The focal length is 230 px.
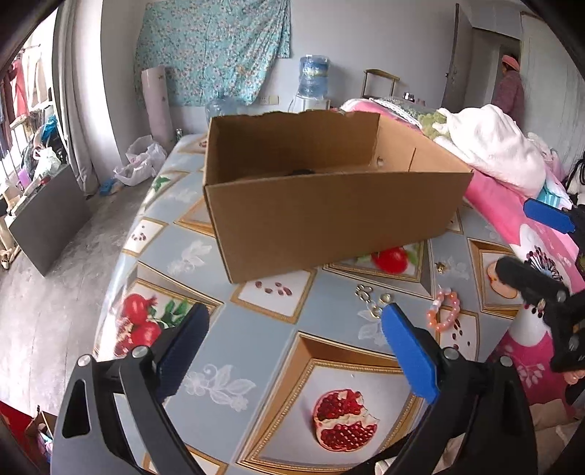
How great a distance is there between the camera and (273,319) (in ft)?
0.648

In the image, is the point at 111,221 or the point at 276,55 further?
the point at 276,55

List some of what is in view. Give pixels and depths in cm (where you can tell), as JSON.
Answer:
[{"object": "water dispenser bottle", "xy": [313, 75]}, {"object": "open cardboard box", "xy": [329, 227], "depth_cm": 19.7}, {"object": "fruit-print table", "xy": [256, 329], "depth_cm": 19.0}, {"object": "pink bead bracelet", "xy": [444, 311]}, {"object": "doorway", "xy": [486, 72]}, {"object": "concrete floor", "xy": [55, 292]}]

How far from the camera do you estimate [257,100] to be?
1.718 metres

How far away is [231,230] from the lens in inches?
6.69

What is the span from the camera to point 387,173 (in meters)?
0.165

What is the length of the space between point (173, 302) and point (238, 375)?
100 millimetres

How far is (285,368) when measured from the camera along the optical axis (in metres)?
0.166

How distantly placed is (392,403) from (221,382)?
14.4cm

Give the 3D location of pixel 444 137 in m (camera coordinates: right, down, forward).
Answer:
(0.442, -0.317, 0.489)

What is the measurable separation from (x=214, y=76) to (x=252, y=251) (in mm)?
2007

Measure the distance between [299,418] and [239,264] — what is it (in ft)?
0.474

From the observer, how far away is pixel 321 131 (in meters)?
0.345

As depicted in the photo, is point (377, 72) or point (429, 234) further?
point (377, 72)

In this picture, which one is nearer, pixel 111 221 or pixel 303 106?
pixel 111 221

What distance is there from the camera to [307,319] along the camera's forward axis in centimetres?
19.9

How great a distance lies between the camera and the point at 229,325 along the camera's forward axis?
191mm

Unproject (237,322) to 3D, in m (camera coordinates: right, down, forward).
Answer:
(-0.050, 0.070, 0.193)
